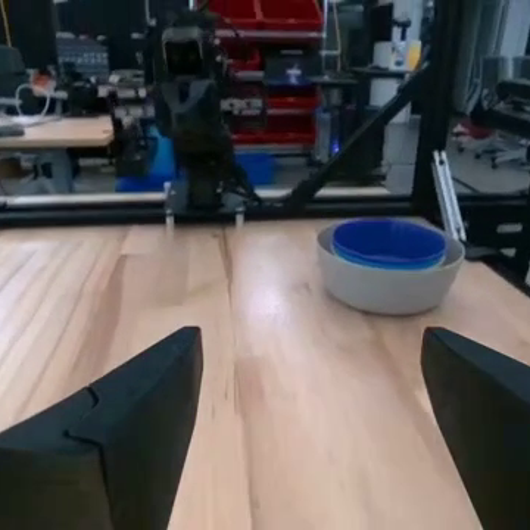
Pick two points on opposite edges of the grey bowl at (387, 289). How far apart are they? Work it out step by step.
True size ≈ 13.8 cm
Opposite edges: (319, 267), (456, 276)
Size in the image = √((456 − 319)² + (276 − 267)²) = 137 px
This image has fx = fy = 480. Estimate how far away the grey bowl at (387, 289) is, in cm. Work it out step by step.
Distance from the camera = focal length × true size ÷ size in the image = 480 × 13.8 ÷ 137 = 48.4 cm
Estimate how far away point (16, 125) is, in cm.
208.2
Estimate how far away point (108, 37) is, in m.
3.815
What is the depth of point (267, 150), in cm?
416.2
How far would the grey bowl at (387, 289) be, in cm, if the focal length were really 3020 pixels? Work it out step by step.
Distance from the camera = focal length × true size ÷ size in the image = 3020 × 13.8 ÷ 137 = 304.2 cm
